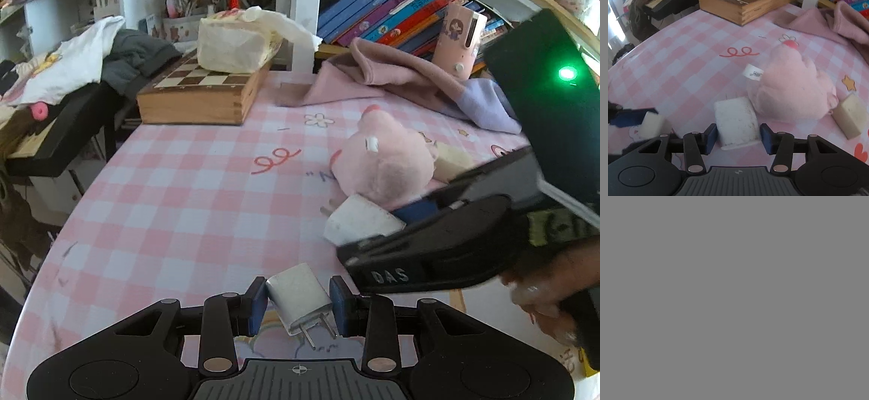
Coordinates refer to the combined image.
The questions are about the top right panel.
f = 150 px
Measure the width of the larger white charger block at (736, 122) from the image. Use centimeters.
Somewhere near 3.9 cm.

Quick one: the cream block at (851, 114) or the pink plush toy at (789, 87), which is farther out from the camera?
The cream block is the more distant one.

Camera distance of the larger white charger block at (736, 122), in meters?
That's 0.136 m.

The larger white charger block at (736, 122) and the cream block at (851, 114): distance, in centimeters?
I'd say 15.0 cm.

